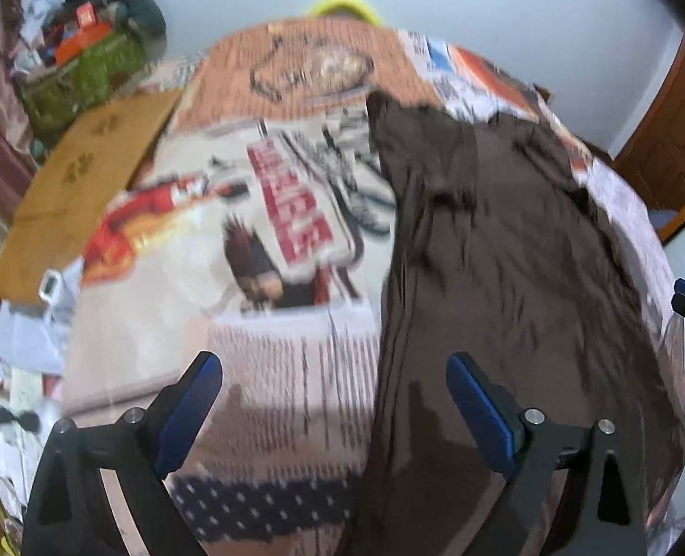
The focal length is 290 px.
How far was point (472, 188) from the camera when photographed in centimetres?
22.3

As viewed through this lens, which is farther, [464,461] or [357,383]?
[357,383]

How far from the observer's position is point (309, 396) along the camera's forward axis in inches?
6.18

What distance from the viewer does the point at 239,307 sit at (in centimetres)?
19.3

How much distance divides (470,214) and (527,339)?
0.351 feet

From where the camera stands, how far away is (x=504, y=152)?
251mm

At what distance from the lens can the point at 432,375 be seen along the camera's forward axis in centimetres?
15.1

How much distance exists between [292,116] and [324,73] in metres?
0.129

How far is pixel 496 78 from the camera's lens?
18.37 inches

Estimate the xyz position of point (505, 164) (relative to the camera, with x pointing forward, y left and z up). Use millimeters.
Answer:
(241, -163, 112)

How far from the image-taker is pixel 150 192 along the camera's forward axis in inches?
9.43

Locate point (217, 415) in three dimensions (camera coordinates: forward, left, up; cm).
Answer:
(15.1, 7.5, -8.4)

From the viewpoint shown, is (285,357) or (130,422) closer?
(130,422)

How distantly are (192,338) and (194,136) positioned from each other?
11.71 inches

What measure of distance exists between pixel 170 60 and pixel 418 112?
833 mm

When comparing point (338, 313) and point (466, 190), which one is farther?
point (466, 190)

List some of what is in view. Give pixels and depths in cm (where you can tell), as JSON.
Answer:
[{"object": "brown cardboard sheet", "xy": [80, 188]}, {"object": "printed bed cover", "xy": [256, 311], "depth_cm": 19.1}, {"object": "dark brown garment", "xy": [512, 264], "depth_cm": 19.0}]

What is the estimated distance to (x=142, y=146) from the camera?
0.373 meters
